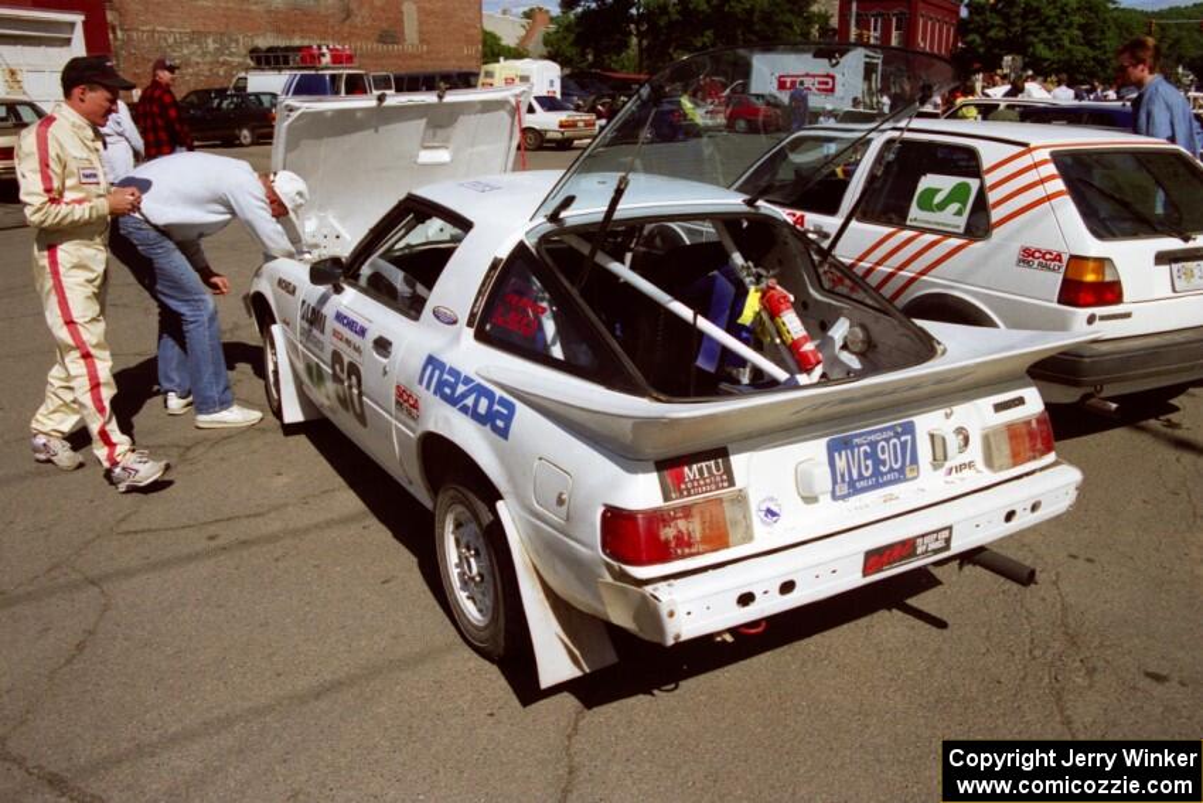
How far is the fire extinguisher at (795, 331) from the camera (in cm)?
361.9
